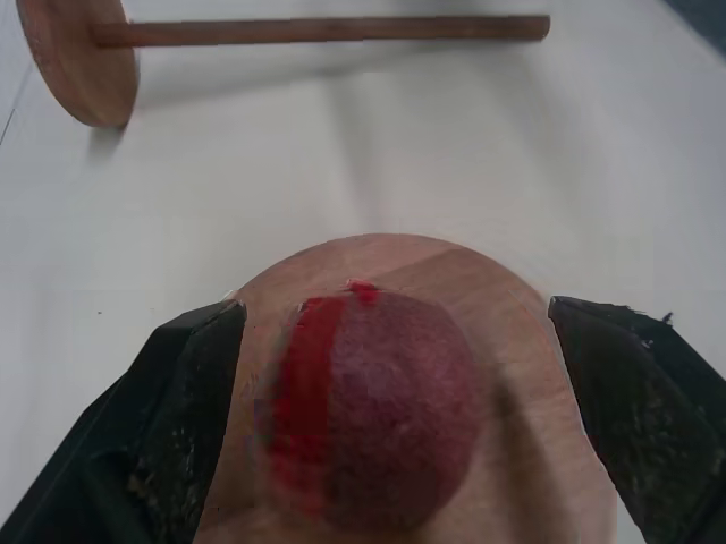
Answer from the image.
Q1. What's the difference between how far the spot at pixel 300,202 is and how far the spot at pixel 163,362 is from the camera, in inches?
A1. Around 5.5 in deeper.

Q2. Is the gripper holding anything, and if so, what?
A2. Nothing clearly; its fingers are open

Q3. From this vantage point, how far off is the spot @ 376,419, in inches?
A3. The depth is 3.8 in.

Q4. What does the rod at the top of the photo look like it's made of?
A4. It looks like it's made of wood.

Q5. Distance between the spot @ 376,419 and the spot at pixel 300,202 please
(Unit: inches)
A5. Close to 5.3 in.

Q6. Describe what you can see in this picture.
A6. Two dark gripper fingers are spread on either side of a round reddish object above a wooden disc, with a wooden rod attached to another disc lying on a white surface behind.

